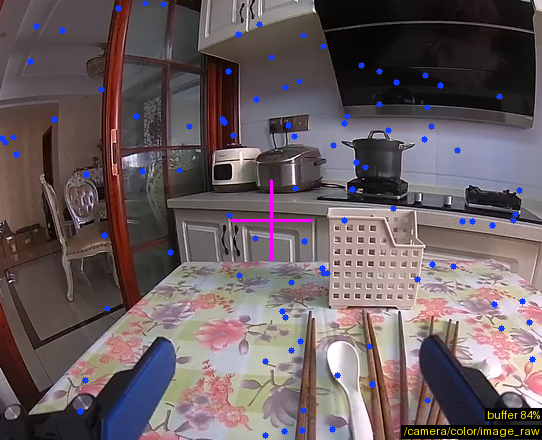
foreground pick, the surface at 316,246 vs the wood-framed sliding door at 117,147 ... surface at 316,246
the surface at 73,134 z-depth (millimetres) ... 3938
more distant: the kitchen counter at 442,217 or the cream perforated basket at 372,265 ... kitchen counter
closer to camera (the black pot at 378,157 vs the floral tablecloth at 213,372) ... floral tablecloth
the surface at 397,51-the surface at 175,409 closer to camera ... surface at 175,409
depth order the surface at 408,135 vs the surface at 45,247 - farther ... surface at 45,247
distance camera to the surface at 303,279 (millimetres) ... 572
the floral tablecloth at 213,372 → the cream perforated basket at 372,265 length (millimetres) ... 270
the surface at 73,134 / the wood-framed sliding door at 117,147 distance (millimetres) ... 3859
